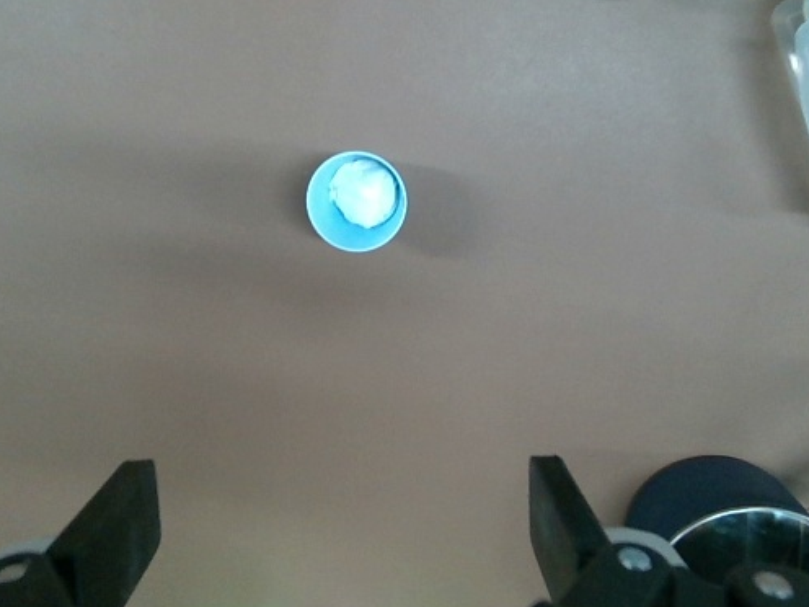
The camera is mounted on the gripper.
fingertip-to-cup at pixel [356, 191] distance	415 millimeters
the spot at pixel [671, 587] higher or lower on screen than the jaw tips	lower
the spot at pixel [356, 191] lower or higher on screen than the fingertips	higher
